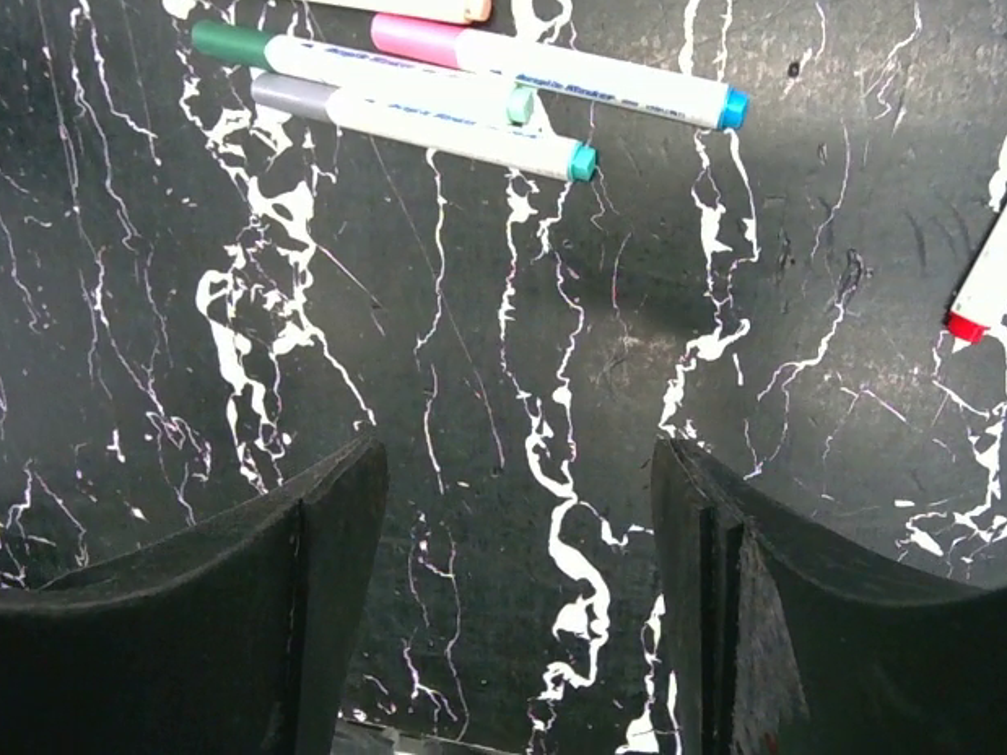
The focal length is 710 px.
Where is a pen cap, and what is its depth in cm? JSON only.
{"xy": [423, 39], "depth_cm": 22.5}
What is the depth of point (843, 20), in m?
0.204
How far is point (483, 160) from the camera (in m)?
0.237
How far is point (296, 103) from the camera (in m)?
0.242
